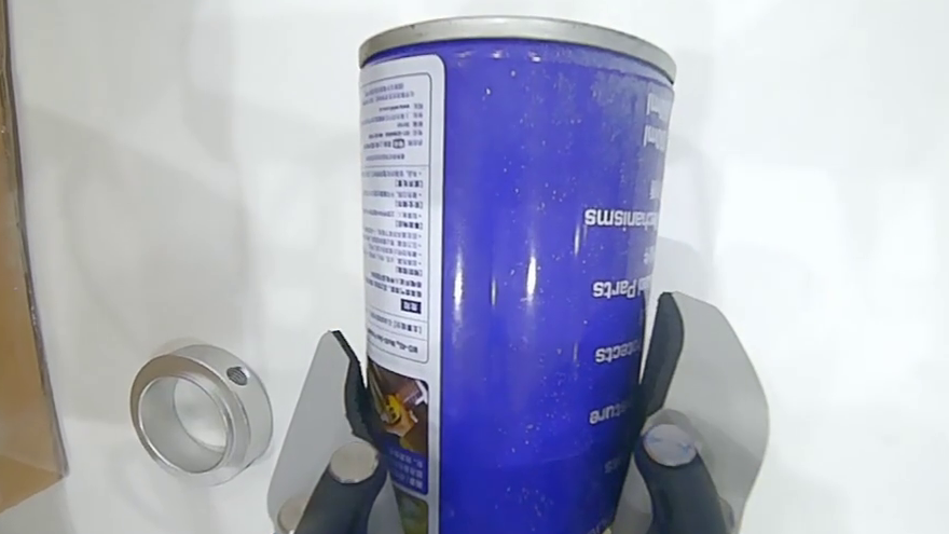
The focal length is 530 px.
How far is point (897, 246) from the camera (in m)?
0.141
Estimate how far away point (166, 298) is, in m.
0.185
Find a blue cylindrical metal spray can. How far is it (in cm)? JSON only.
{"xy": [517, 223], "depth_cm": 7.8}
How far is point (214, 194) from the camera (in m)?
0.173
